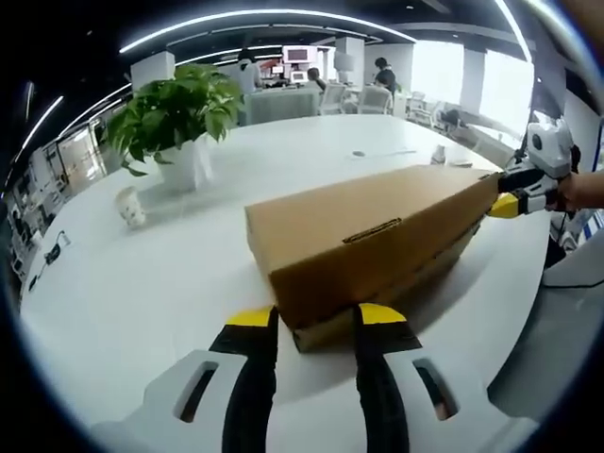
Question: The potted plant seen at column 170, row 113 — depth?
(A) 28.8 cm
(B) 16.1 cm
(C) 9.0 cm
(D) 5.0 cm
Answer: (A) 28.8 cm

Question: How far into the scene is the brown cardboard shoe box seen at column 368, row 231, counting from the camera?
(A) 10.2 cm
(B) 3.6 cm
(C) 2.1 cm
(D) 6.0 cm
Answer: (A) 10.2 cm

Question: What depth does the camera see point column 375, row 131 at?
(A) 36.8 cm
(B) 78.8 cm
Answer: (B) 78.8 cm

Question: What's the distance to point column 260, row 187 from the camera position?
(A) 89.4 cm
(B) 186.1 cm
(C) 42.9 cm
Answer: (C) 42.9 cm

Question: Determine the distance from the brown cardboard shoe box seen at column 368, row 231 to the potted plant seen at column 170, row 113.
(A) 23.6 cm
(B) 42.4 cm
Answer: (B) 42.4 cm

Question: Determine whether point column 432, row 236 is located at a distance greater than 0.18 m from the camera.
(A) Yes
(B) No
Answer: (B) No

